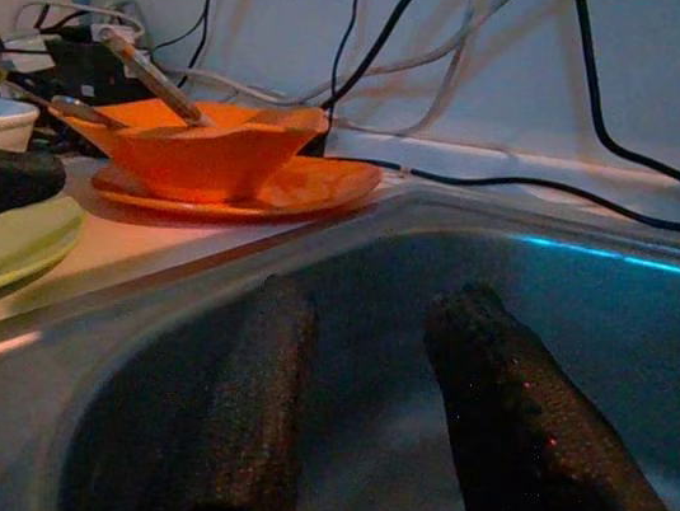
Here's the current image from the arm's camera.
From the lens, the point at (309,99) is about 55.3cm away.
In this image, the depth of the point at (584,132) is roughly 42.5cm.
The camera is separated from the point at (226,93) by 62.9cm.
When the point at (500,150) and the point at (510,223) are compared by camera distance, the farther is the point at (500,150).
Taking depth into account, the point at (566,115) and the point at (584,132) are 2.1cm apart.
Along the camera's viewing axis, the point at (566,115) is 42.7cm out.
